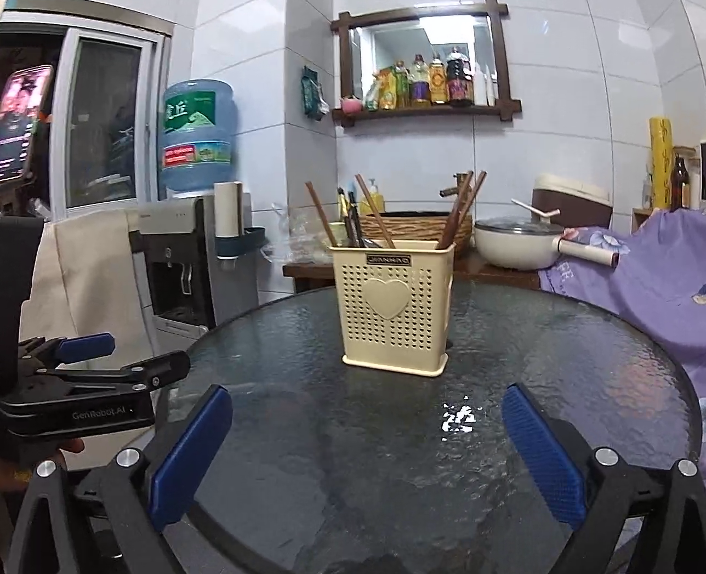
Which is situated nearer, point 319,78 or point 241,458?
point 241,458

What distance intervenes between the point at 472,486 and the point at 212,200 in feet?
3.307

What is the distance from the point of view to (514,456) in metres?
0.248

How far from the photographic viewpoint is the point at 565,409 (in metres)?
0.296

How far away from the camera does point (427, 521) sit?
0.649ft

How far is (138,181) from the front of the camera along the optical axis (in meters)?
1.050

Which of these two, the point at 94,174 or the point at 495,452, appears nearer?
the point at 495,452

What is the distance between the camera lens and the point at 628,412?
26.2 cm

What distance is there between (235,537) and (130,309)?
1125 mm

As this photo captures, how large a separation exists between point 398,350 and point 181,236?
844mm

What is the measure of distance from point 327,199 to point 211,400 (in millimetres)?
1340

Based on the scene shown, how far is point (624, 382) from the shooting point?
31.6 cm

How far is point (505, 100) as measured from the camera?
1066 millimetres

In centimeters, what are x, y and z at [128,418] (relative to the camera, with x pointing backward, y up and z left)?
(-12.5, -6.2, 10.7)

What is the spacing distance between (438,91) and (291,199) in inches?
27.66

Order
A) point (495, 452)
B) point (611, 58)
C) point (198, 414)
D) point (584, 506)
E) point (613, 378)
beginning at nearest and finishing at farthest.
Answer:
point (584, 506) < point (198, 414) < point (495, 452) < point (613, 378) < point (611, 58)

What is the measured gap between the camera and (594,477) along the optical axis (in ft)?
0.194

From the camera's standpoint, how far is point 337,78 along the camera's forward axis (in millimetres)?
1306

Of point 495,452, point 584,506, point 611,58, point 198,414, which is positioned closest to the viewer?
point 584,506

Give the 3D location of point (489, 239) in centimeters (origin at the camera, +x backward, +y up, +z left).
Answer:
(-89.2, 13.4, -38.5)

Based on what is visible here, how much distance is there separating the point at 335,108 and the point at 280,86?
0.400 meters

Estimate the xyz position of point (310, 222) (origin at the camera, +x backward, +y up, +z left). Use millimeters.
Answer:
(-1139, 222, 146)

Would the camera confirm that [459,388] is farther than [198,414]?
Yes
